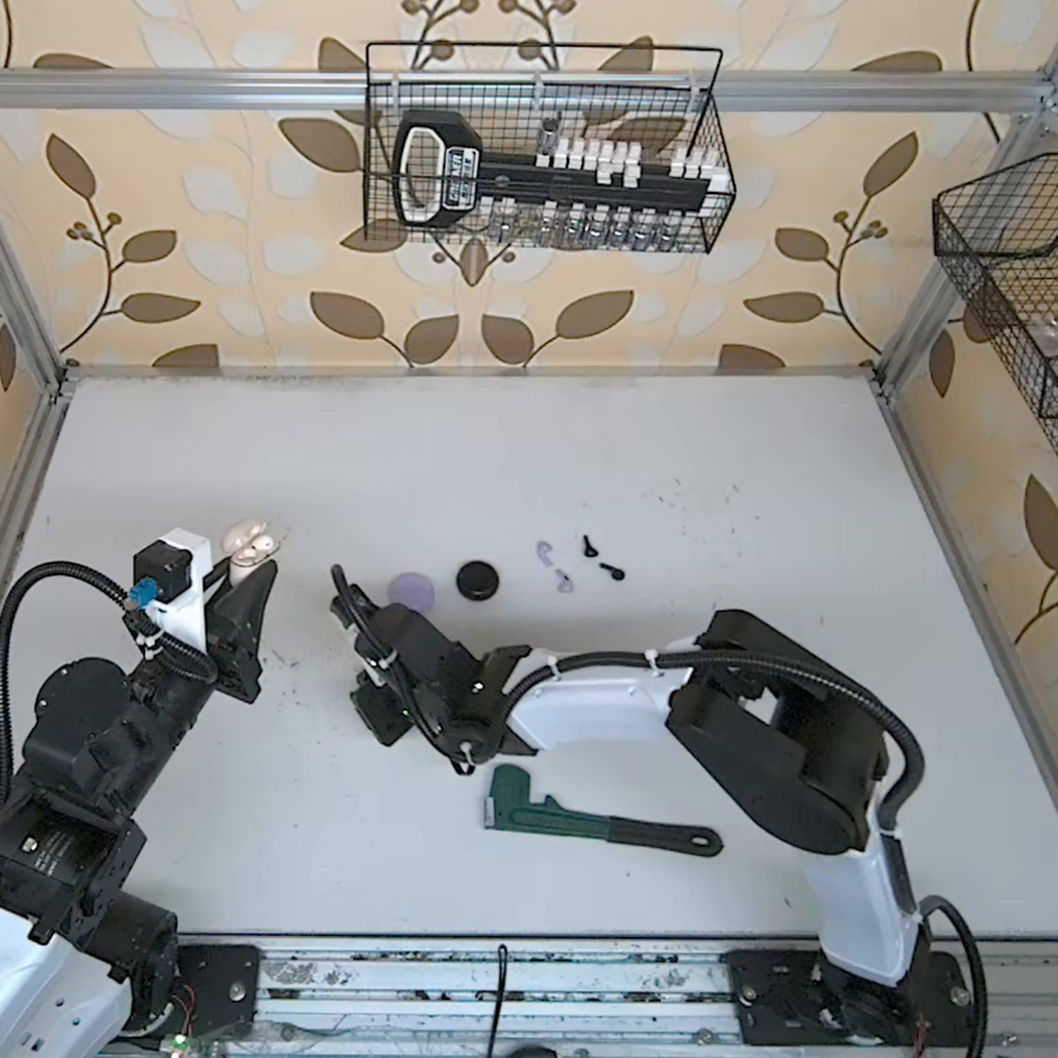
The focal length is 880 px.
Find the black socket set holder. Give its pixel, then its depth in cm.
(445, 173), 85.1 cm
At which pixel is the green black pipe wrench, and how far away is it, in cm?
(509, 806), 84.1 cm
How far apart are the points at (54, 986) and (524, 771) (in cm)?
46.3
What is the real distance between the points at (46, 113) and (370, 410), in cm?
52.6
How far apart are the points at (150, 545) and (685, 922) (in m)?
0.587
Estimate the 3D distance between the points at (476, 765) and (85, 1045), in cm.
33.1
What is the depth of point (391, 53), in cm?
91.2
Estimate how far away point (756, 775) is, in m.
0.499
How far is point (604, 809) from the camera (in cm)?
83.9
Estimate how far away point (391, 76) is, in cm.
91.8
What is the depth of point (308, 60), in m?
0.924
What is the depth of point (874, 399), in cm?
121.1
